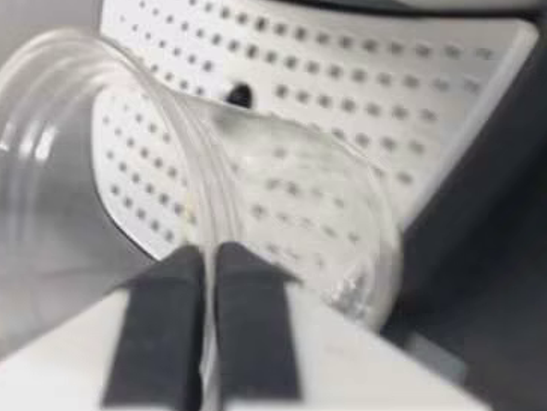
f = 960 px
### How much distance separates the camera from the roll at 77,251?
This photo doesn't show any roll.

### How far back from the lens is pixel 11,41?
46.9 cm

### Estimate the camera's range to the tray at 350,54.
28.3 cm

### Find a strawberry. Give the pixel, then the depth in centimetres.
There isn't a strawberry in this view.

